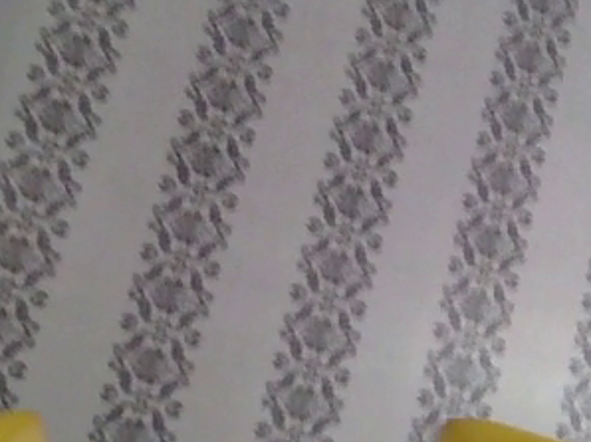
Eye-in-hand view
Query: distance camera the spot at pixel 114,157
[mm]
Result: 651
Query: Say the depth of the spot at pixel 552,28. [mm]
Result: 754
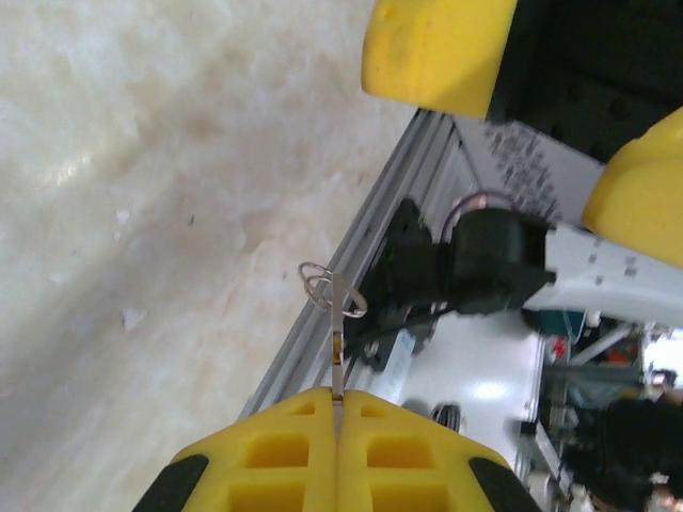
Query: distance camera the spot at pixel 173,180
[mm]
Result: 260
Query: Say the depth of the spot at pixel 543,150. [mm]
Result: 609
